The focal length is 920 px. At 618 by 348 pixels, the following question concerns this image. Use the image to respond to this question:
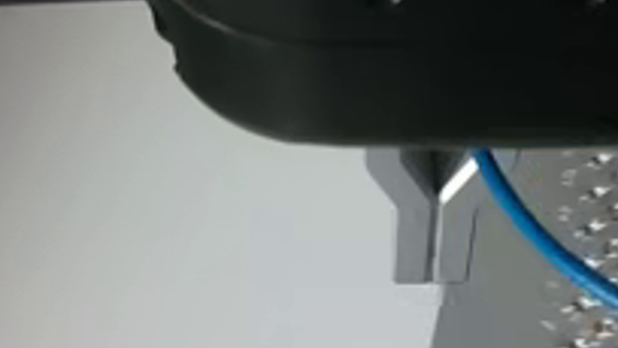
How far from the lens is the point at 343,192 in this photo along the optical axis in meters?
1.37

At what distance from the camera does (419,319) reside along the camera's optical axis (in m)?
1.19

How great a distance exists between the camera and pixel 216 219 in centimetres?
141.7

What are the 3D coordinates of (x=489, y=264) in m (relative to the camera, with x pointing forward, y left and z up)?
(0.409, -0.081, -0.041)

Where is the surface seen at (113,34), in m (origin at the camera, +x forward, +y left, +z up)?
(1.801, 0.372, 0.265)

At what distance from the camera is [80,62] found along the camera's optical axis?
1784 millimetres

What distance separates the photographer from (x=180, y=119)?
5.216 feet

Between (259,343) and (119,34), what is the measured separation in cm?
79.5

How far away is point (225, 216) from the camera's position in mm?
1414

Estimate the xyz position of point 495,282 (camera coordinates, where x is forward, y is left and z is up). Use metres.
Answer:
(0.402, -0.083, -0.048)

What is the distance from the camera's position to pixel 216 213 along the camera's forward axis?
1.42 metres

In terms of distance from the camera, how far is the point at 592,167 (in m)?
0.42

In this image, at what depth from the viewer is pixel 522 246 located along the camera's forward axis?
0.41m

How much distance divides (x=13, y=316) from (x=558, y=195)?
1.17m
